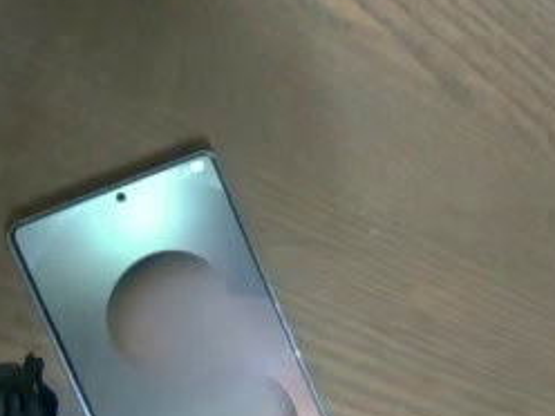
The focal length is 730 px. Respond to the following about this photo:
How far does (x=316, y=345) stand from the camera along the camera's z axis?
1.023ft

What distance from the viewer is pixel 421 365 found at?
0.334m

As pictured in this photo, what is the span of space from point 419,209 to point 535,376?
4.33 inches

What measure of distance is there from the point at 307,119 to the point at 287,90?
0.60 inches

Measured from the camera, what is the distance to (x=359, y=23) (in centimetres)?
33.8

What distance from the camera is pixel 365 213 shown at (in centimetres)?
32.8

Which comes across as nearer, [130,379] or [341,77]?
[130,379]

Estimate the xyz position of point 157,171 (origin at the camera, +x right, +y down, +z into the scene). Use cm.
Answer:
(-4.3, -1.4, 28.3)

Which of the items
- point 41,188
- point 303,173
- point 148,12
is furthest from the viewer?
point 303,173

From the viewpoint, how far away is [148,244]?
279mm

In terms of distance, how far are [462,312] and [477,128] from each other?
0.307 feet

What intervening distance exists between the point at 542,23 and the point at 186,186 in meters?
0.234

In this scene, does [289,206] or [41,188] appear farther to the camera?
[289,206]

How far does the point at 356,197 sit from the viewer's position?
1.074 feet

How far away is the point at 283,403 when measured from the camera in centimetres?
29.6

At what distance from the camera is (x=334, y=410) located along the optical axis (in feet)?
1.026

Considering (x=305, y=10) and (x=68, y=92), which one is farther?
(x=305, y=10)

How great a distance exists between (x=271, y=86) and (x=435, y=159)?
3.57 inches

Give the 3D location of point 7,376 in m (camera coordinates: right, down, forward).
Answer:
(-0.032, 0.020, 0.098)

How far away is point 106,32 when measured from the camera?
11.32 inches

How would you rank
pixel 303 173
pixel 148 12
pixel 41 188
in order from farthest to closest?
pixel 303 173 > pixel 148 12 > pixel 41 188

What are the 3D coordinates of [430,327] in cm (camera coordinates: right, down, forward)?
(7.2, 5.6, 33.7)

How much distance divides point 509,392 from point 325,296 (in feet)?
0.375
